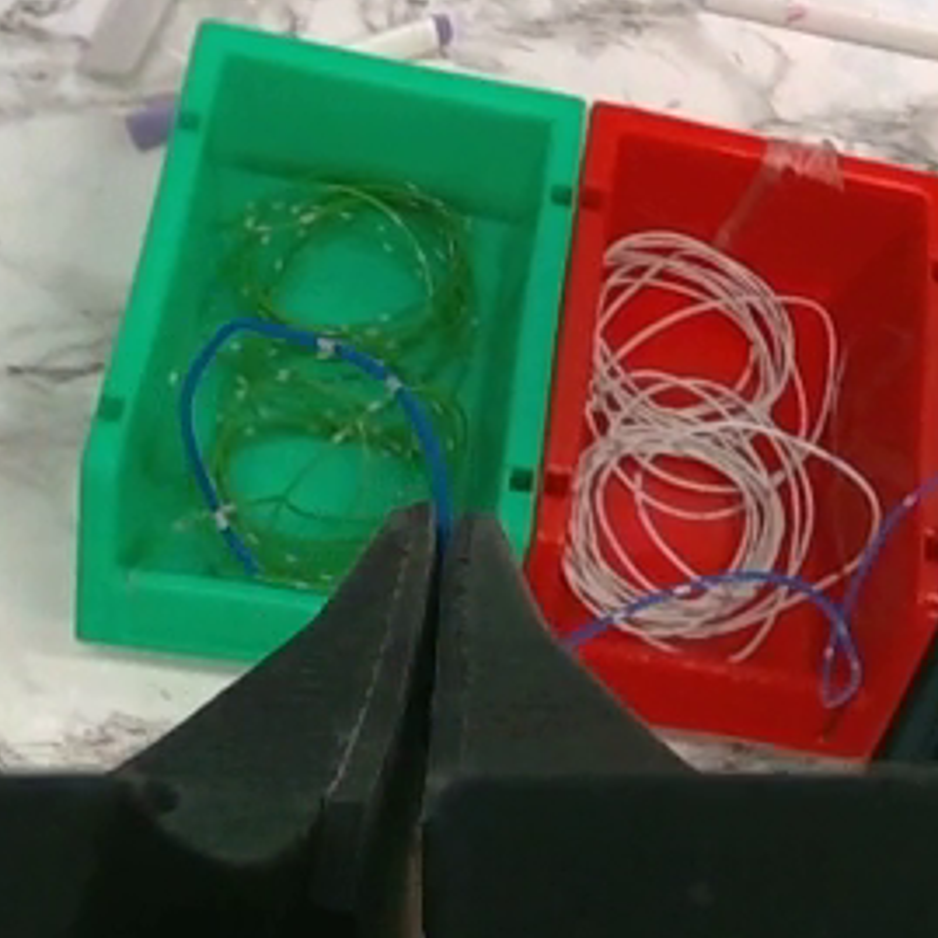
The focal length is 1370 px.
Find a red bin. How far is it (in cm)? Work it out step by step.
Location: (887, 214)
Edges: (717, 735), (796, 147)
Size in pixels = √((796 - 717)² + (735 - 147)²) = 593 px
True size ≈ 18.2 cm
Depth = focal length × true size / size in pixels = 1370 × 18.2 / 593 = 42.0 cm
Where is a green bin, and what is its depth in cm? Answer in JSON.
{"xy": [395, 120], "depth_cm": 42.7}
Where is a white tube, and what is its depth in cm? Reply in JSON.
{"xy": [845, 22], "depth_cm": 53.9}
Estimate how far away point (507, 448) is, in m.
0.38
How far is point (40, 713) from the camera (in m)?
0.41
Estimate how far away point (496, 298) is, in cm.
46.7
